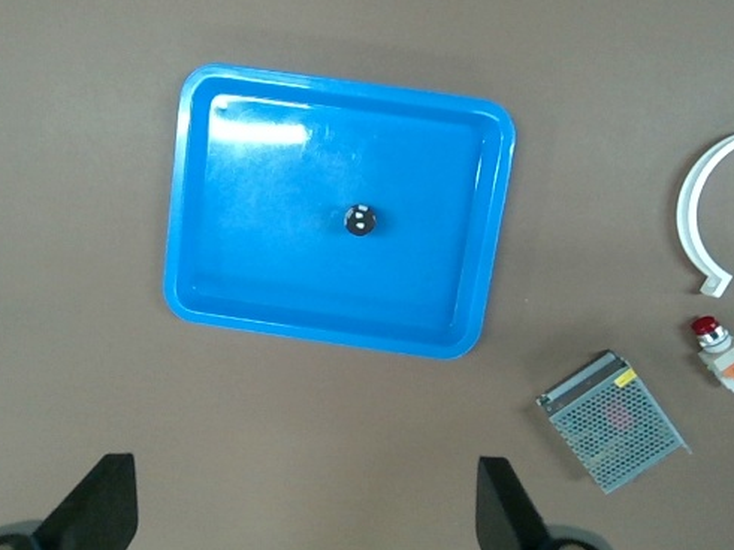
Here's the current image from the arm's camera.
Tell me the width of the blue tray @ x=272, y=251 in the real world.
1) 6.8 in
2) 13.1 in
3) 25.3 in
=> 2
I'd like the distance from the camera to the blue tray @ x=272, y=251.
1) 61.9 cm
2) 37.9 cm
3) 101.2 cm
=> 1
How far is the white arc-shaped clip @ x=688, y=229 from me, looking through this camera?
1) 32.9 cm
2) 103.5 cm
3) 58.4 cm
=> 3
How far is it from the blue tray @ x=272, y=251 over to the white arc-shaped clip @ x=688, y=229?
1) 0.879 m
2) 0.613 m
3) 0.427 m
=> 3
